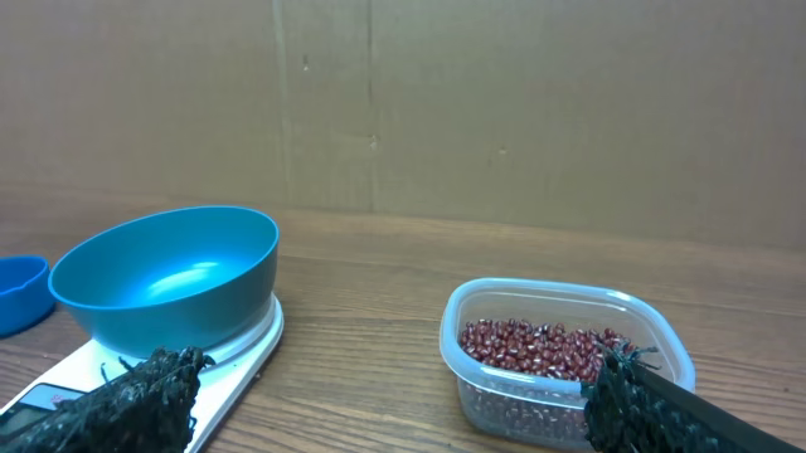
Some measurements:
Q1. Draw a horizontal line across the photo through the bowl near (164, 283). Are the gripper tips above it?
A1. No

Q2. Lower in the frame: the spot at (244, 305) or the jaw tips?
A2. The jaw tips

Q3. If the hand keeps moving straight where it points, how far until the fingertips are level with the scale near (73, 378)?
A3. 162 millimeters

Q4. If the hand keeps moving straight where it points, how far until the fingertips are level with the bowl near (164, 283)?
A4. 260 millimeters

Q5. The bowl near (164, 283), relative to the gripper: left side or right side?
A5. Left

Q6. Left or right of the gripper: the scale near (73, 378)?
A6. Left

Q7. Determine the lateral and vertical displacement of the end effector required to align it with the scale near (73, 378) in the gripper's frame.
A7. Left by 253 millimeters, down by 168 millimeters

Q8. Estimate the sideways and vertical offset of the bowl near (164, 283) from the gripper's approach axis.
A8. Left by 229 millimeters, down by 144 millimeters

